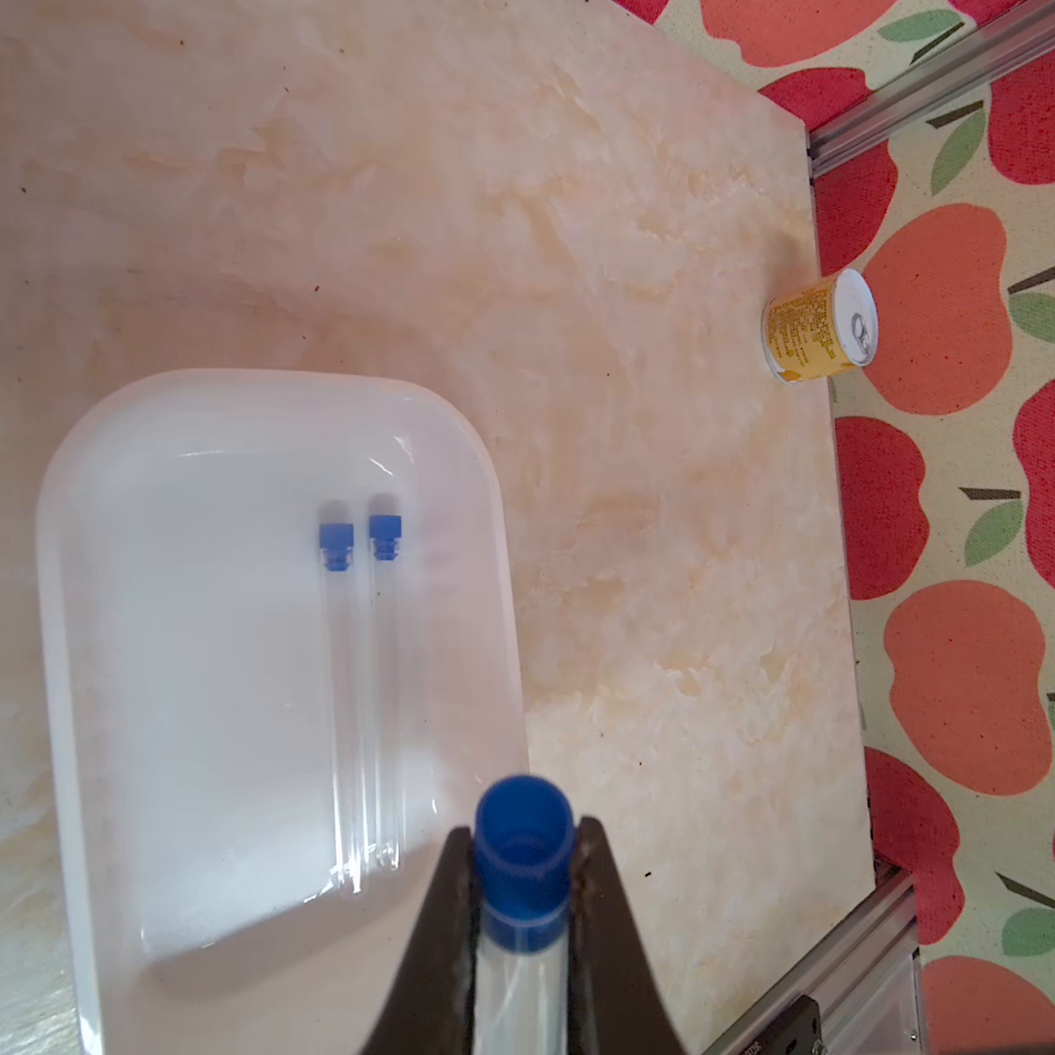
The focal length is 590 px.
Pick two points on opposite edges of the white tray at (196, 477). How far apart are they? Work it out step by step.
Real size ≈ 16.4 cm
Edges: (51, 729), (519, 689)
Size in the image = √((519 - 51)² + (729 - 689)²) = 470 px
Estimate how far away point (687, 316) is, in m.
0.458
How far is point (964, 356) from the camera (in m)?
0.563
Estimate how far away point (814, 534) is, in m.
0.549
